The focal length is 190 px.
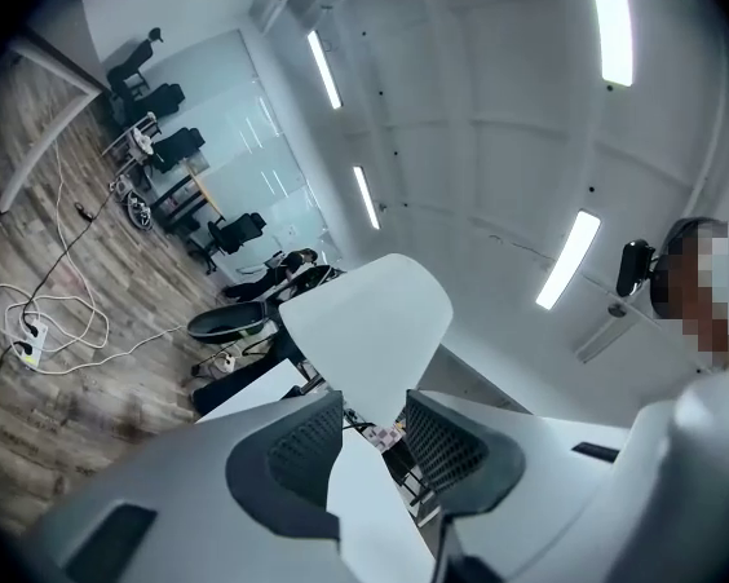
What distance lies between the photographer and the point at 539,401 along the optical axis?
76.20 inches

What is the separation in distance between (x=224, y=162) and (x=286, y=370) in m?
3.840

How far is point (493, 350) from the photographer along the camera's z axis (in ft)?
8.765

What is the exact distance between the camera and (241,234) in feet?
9.675

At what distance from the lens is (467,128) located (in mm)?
1995

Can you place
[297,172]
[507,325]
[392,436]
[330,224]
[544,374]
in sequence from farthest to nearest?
[330,224] → [297,172] → [507,325] → [544,374] → [392,436]

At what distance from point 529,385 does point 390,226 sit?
429.8cm

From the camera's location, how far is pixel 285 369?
2.344 ft

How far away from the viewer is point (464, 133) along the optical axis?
2.077 m

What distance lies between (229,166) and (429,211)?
379.6 cm

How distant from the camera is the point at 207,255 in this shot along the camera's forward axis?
9.045ft

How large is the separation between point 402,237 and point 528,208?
113.44 inches

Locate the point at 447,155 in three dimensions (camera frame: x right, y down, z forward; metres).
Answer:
(1.267, -2.112, 2.517)

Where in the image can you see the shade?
(366,330)

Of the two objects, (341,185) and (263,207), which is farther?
(341,185)

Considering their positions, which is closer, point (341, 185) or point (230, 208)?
point (230, 208)

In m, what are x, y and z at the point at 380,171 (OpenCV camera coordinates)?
(0.299, -2.368, 3.479)

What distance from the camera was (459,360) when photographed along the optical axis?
9.060 ft
